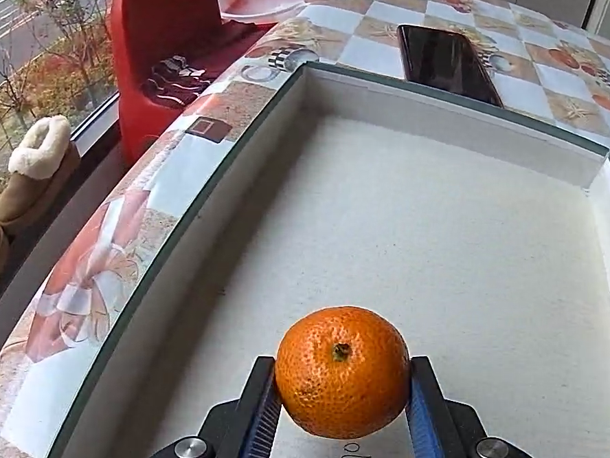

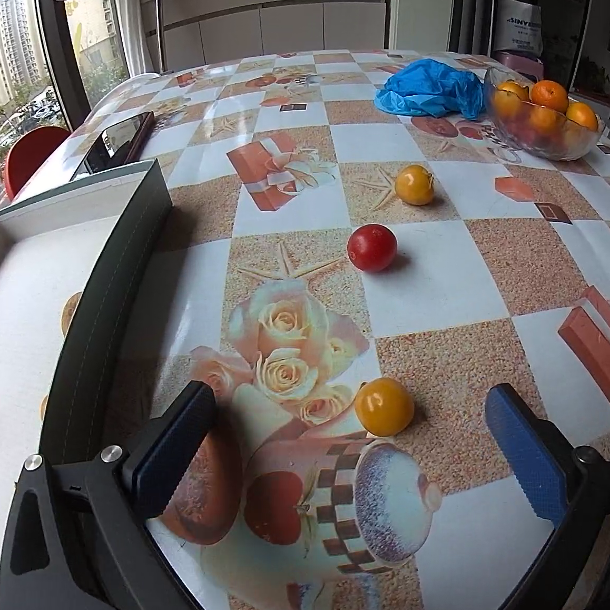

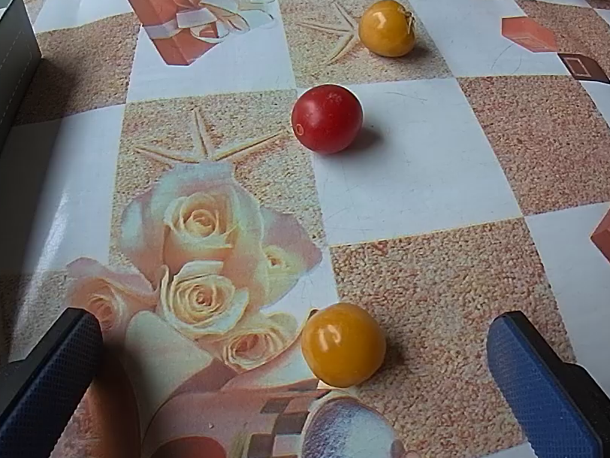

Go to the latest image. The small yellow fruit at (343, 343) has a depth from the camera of 10 centimetres.
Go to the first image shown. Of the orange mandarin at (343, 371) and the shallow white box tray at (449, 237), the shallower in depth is the orange mandarin.
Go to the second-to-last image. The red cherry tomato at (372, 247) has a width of 2 centimetres.
